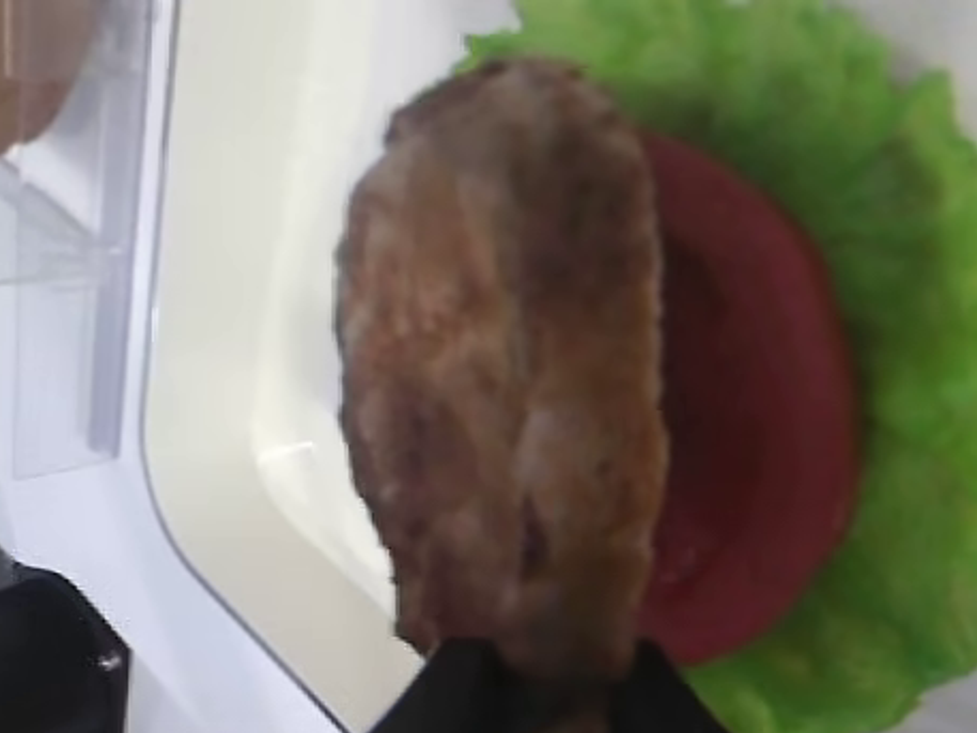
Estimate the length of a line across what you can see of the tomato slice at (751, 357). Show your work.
Actual size ~ 6.1 cm
Opposite edges: (749, 642), (753, 187)
Size in the image = sqrt((753 - 749)**2 + (642 - 187)**2) = 455 px
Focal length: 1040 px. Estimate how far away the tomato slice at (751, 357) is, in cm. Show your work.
Distance from the camera = focal length * actual size / size in the image = 1040 * 6.1 / 455 = 13.9 cm
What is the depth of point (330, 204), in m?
0.223
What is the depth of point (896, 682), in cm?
14.1
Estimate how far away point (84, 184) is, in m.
0.290
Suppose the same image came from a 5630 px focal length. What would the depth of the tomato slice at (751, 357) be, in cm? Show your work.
Distance from the camera = focal length * actual size / size in the image = 5630 * 6.1 / 455 = 75.5 cm
